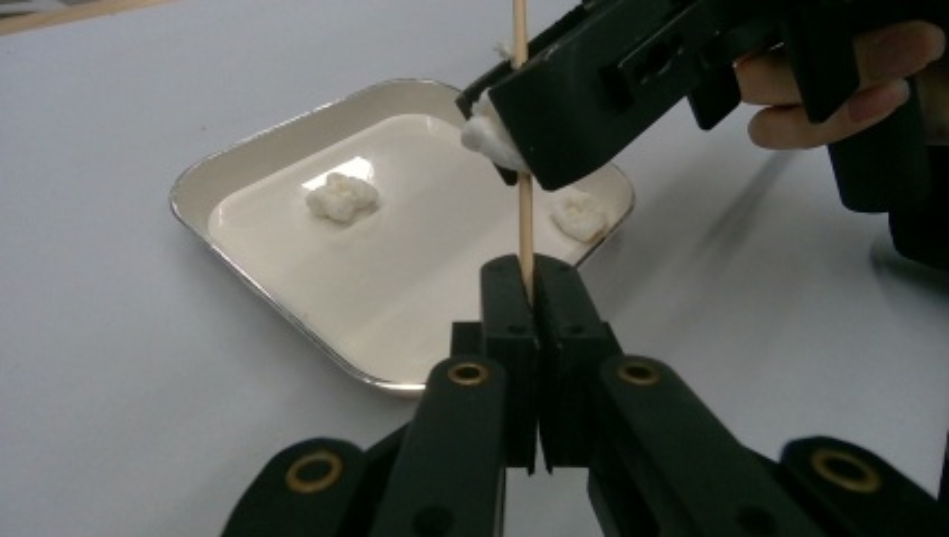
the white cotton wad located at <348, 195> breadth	2.5 centimeters
